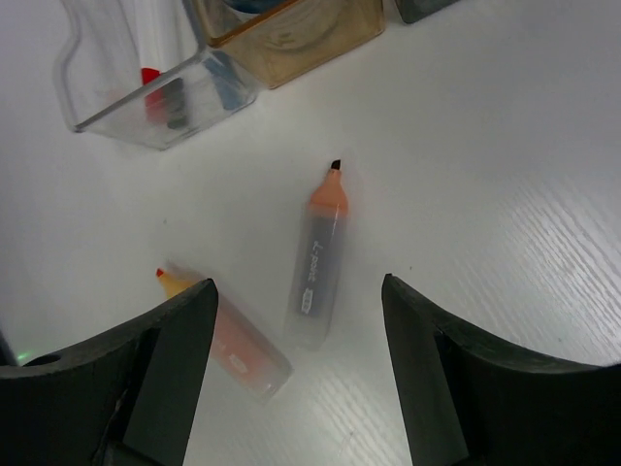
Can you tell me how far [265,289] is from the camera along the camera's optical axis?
22.3 cm

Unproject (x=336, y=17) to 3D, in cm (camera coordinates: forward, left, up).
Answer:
(18.4, -1.1, 10.6)

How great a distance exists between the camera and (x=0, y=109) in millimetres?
279

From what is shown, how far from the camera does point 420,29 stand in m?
0.195

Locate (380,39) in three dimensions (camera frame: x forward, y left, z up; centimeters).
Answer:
(20.1, -3.6, 10.4)

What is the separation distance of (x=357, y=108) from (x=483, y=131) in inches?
2.56

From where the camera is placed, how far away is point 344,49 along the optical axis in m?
0.205

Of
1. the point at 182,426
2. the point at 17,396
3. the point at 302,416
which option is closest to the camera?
the point at 17,396

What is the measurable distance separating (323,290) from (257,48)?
125 millimetres

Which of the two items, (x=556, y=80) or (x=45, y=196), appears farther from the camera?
(x=45, y=196)

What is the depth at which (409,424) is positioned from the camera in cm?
10.7

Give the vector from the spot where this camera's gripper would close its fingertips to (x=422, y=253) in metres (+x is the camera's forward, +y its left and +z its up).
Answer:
(0.048, -0.062, 0.010)

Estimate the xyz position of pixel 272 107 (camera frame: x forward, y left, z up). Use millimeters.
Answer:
(219, 23, 74)

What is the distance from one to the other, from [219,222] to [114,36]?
0.138 metres

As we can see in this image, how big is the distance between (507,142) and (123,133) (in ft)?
0.637

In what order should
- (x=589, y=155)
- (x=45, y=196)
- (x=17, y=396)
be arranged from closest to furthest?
(x=17, y=396)
(x=589, y=155)
(x=45, y=196)

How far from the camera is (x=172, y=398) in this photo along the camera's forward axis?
10.1cm

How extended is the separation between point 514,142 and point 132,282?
237 millimetres

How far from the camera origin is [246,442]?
228 mm

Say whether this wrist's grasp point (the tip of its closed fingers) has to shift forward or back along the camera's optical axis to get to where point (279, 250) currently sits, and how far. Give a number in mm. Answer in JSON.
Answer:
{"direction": "forward", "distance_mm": 70}

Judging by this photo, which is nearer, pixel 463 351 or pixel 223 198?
pixel 463 351

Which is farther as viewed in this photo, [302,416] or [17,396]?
[302,416]

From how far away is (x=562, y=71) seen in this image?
0.178 m

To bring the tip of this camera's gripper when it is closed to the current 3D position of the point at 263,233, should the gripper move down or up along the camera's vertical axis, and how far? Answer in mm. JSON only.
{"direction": "up", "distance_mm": 21}

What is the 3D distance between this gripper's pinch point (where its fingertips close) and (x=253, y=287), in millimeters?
82

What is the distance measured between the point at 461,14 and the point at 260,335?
0.202 metres

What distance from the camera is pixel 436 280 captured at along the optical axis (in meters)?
0.196
